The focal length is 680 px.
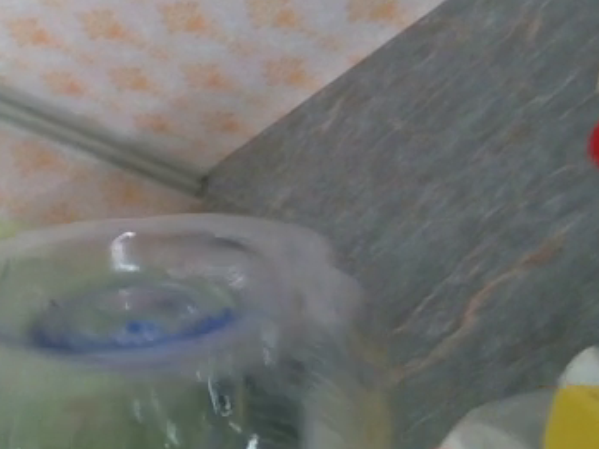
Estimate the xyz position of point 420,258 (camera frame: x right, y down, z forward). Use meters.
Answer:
(0.085, 0.024, 0.489)

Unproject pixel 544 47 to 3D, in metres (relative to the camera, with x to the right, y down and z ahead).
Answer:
(0.163, -0.118, 0.452)

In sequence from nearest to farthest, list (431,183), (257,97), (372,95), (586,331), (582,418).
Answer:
1. (582,418)
2. (586,331)
3. (431,183)
4. (372,95)
5. (257,97)

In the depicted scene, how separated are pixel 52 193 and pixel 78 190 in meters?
0.035

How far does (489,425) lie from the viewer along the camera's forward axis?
12.98 inches

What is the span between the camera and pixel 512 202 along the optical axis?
1.424 feet

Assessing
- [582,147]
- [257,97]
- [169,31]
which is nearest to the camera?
[582,147]

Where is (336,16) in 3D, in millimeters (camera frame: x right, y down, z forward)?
(34, -194, 617)

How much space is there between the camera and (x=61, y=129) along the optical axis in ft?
2.761

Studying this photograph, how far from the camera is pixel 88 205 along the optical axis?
86.4 cm

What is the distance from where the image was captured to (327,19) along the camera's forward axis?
62.1 centimetres

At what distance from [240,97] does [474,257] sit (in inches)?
15.70

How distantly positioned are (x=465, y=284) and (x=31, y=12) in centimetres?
51.5

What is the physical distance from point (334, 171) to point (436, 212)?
0.509ft

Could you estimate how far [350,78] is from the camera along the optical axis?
65.9 cm

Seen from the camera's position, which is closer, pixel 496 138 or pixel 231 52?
pixel 496 138

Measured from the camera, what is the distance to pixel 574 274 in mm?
382

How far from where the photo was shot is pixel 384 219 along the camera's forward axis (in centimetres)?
53.8

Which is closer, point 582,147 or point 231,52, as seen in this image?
point 582,147

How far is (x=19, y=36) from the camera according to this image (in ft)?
2.326

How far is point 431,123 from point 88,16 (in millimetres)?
369

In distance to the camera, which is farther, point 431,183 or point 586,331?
point 431,183

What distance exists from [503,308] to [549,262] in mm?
39
